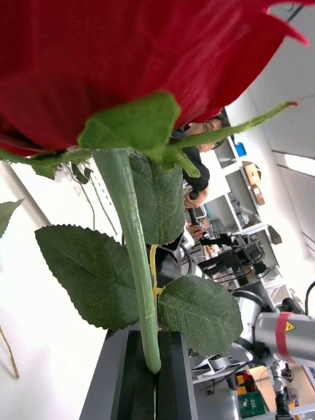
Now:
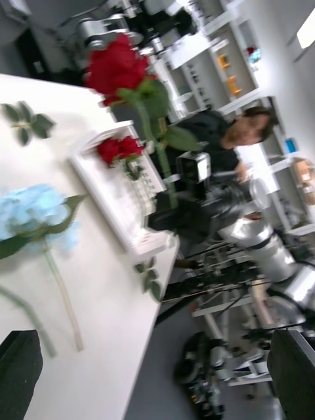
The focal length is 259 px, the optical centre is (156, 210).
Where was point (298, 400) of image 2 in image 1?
on the gripper
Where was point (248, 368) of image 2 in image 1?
[207, 365]
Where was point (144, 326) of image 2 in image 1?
[96, 340]
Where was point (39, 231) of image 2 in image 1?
out of view
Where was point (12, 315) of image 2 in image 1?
out of view
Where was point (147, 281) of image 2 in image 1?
hidden
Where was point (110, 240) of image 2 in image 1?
hidden
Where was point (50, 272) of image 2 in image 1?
out of view
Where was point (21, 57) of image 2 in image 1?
out of view
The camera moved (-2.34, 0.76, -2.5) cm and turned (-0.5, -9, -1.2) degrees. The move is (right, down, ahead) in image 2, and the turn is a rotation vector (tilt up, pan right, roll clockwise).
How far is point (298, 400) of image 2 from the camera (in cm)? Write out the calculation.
Match in image 1: it moves with the camera, so can't triangulate
Estimated depth: about 8.0 cm
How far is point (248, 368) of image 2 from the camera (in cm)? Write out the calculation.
Match in image 1: (207, 365)
Lens distortion: small
Corrected for the turn = (207, 365) rotated by (0.5, 9, 1.2) degrees = (247, 370)
Disparity in y = 370 - 368 = 2 px, too small to triangulate
Estimated depth: about 207.1 cm
